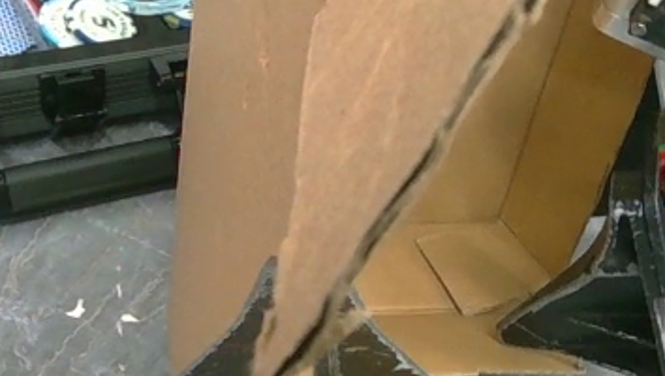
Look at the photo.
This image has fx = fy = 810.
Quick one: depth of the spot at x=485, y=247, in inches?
17.6in
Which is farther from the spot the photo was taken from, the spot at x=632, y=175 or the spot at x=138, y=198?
the spot at x=138, y=198
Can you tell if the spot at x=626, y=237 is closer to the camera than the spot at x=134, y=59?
yes
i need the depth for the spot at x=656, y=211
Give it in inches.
11.6in
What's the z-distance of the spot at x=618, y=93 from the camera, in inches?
14.9in
